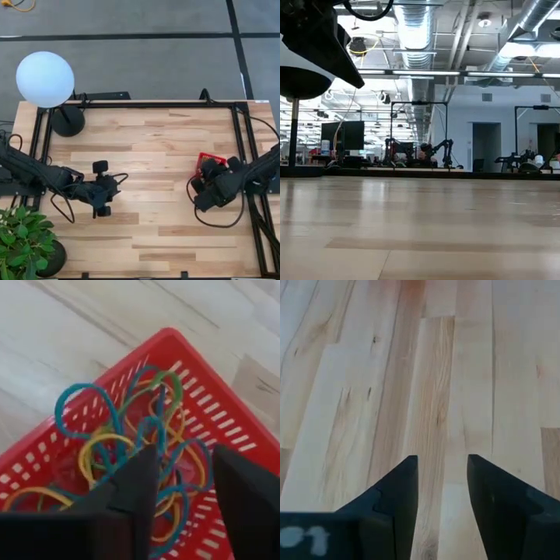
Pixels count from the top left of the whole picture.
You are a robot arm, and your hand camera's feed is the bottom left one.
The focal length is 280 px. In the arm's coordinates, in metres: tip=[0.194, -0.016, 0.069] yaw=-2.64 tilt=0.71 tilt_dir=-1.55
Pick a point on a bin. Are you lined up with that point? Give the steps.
Bin: pixel (253, 443)
Going straight down, the gripper lands at: (124, 466)
Error right in the picture ≈ 0.072 m
Error up in the picture ≈ 0.013 m
Picture right, in the arm's axes = (cos(yaw), sin(yaw)) = (cos(-2.64), sin(-2.64)) = (-0.877, -0.481)
Picture up, in the arm's axes = (-sin(yaw), cos(yaw)) = (0.481, -0.877)
Move = error right × picture right + error up × picture up = 0.072 × (-0.877, -0.481) + 0.013 × (0.481, -0.877) = (-0.057, -0.046) m
Target = tip + move = (0.194, -0.016) + (-0.057, -0.046) = (0.137, -0.062) m
Length of the move = √((-0.057)² + (-0.046)²) = 0.073 m
Lined up (within 0.02 m)? 0.073 ≥ 0.02, so no
